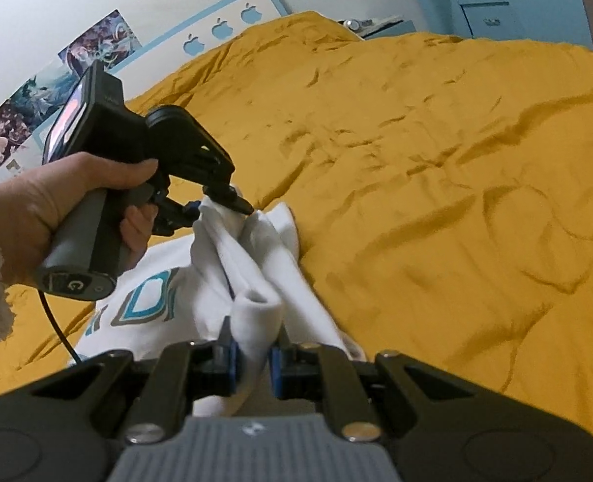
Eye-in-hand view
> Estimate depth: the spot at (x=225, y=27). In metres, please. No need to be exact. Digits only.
1.69
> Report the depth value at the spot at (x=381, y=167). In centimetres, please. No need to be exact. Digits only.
36
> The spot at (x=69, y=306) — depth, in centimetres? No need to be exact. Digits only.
47
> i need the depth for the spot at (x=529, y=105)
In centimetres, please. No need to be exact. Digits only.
29
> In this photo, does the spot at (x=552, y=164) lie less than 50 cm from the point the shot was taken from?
yes
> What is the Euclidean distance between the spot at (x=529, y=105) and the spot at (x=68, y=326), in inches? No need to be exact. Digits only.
24
